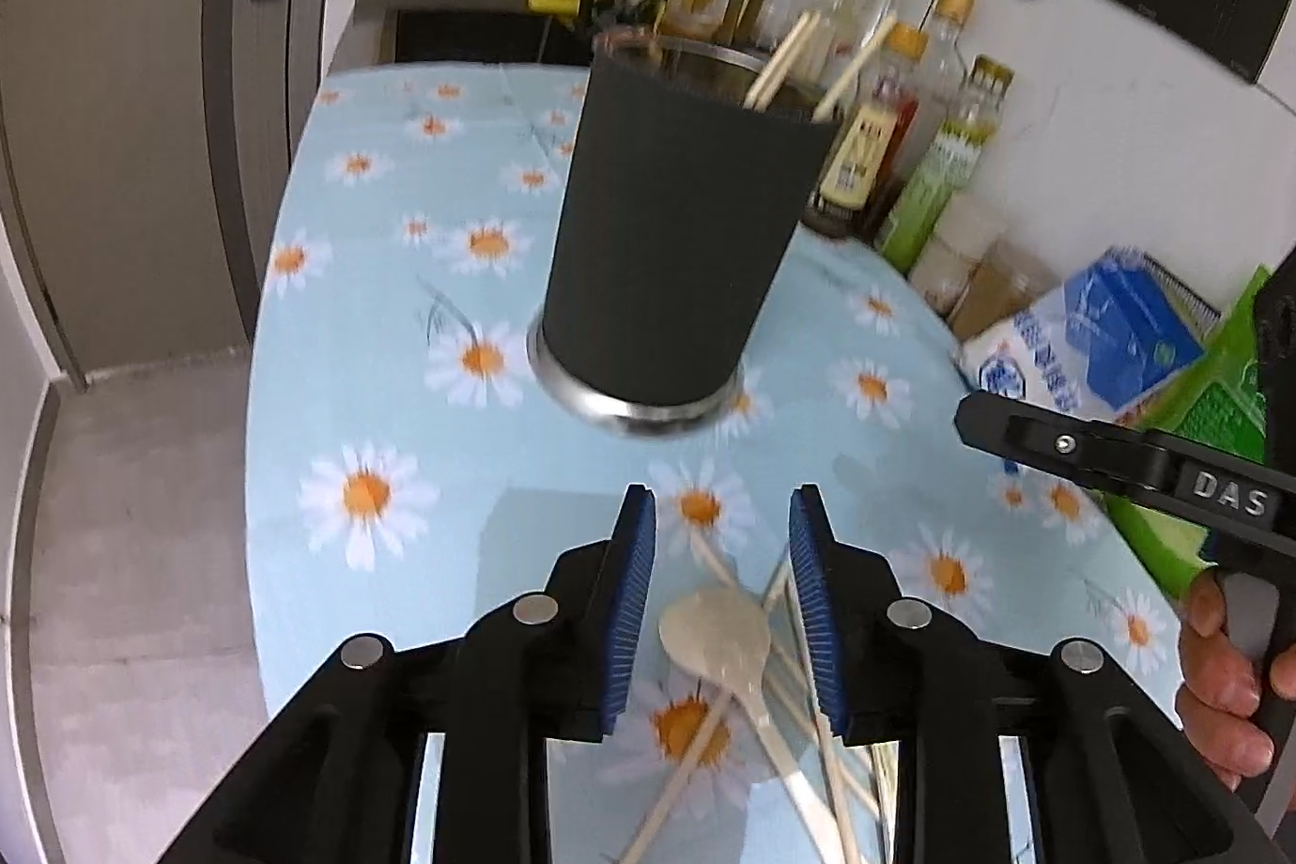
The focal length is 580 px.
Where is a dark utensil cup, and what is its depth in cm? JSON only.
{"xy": [688, 187], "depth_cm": 20.1}
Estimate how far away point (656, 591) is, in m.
0.220
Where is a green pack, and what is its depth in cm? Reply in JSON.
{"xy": [1216, 407], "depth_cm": 27.8}
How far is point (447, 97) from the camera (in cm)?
50.8
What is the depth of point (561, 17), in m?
0.905
